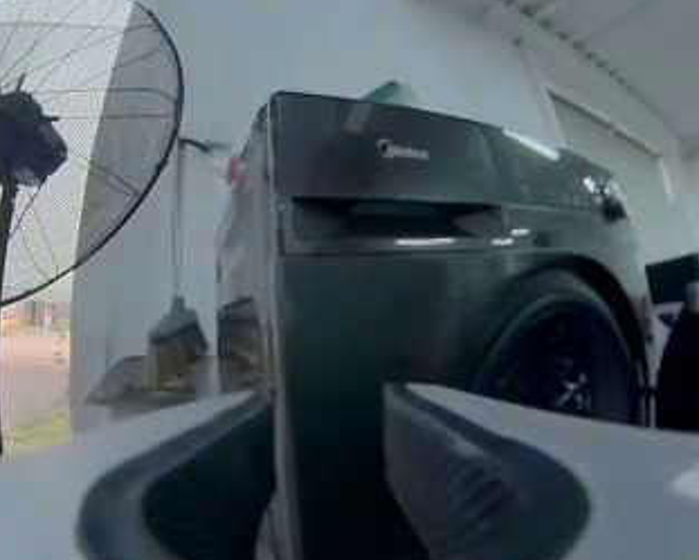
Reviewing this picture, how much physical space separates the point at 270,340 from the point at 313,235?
0.235ft

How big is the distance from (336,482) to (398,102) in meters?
0.298

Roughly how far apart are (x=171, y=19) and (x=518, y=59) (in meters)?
2.124

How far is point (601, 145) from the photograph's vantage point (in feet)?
8.525

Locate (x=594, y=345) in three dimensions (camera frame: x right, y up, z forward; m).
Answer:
(0.309, -0.091, 0.389)

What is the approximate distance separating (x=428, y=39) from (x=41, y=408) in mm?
2330

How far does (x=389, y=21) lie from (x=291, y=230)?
1.686 metres

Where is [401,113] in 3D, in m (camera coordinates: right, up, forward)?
(0.045, 0.137, 0.260)

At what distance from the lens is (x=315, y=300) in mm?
206

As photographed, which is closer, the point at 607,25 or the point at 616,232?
the point at 616,232

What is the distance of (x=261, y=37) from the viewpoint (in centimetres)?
103.4

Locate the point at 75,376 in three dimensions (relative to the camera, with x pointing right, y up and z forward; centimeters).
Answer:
(-65.9, -26.2, 68.3)

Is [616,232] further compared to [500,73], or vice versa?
[500,73]

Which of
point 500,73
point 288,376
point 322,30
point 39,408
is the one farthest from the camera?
point 500,73

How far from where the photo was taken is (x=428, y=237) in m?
0.249

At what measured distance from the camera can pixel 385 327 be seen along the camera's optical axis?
0.729 ft

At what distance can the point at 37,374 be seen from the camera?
91.2cm

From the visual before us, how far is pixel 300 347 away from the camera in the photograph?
0.199 meters

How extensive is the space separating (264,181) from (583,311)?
0.373 meters

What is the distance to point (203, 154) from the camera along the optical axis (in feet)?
2.981

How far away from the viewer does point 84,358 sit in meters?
0.698

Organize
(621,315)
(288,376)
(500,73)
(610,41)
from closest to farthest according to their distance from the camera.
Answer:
(288,376) → (621,315) → (500,73) → (610,41)

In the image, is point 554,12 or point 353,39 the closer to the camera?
point 353,39
